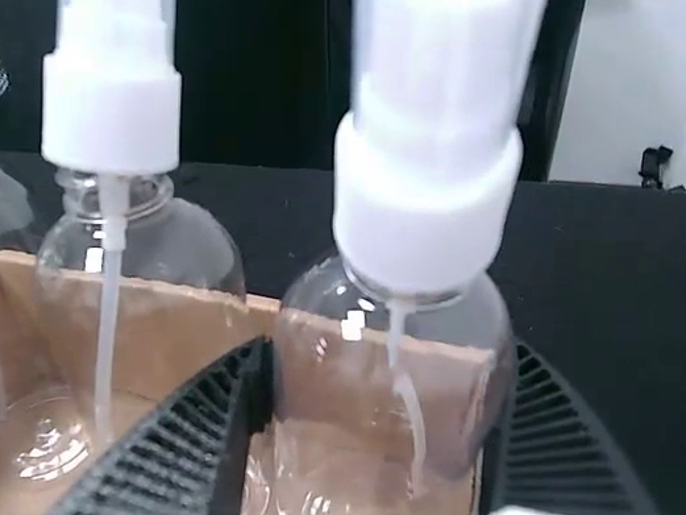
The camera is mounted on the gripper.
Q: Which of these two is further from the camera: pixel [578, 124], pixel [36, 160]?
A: pixel [578, 124]
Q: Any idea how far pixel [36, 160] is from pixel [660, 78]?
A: approximately 4.6 ft
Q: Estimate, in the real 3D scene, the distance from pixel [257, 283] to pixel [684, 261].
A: approximately 0.6 ft
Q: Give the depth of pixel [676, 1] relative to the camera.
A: approximately 4.2 ft
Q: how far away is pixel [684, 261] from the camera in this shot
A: approximately 0.8 ft
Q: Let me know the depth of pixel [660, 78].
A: approximately 4.5 ft
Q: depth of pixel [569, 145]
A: approximately 5.1 ft
